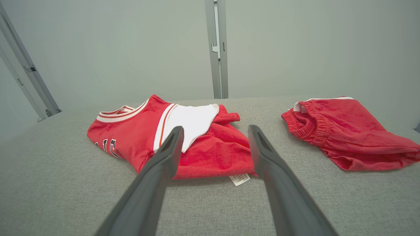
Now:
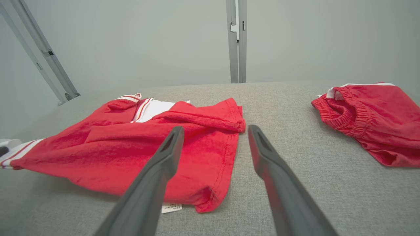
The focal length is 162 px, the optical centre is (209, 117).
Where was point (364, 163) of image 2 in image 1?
[326, 169]
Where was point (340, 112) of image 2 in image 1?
[304, 124]
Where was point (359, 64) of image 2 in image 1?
[329, 80]
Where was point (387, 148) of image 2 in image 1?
[345, 154]
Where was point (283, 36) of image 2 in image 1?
[260, 56]
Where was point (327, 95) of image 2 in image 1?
[294, 109]
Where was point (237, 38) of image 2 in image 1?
[219, 57]
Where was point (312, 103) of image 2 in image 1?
[282, 116]
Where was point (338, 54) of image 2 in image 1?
[309, 72]
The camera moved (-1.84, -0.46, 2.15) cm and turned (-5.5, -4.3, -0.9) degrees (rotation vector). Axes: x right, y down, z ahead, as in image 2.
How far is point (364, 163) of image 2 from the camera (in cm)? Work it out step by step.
In image 1: (326, 169)
Lens distortion: too large to triangulate
Estimated depth ≈ 21.6 cm
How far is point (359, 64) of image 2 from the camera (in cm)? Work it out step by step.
In image 1: (329, 80)
Lens distortion: too large to triangulate
Estimated depth ≈ 65.6 cm
